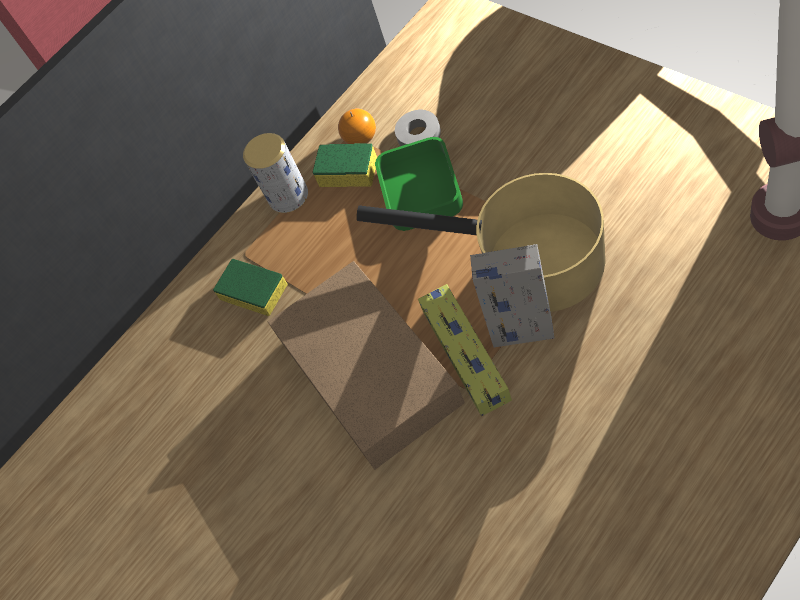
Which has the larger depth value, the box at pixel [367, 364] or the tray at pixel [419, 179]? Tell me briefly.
That would be the tray.
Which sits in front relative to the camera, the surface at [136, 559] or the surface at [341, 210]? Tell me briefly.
The surface at [136, 559] is nearer the lens.
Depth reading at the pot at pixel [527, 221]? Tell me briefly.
I'd estimate 1.46 metres.
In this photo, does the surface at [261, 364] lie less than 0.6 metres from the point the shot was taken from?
No
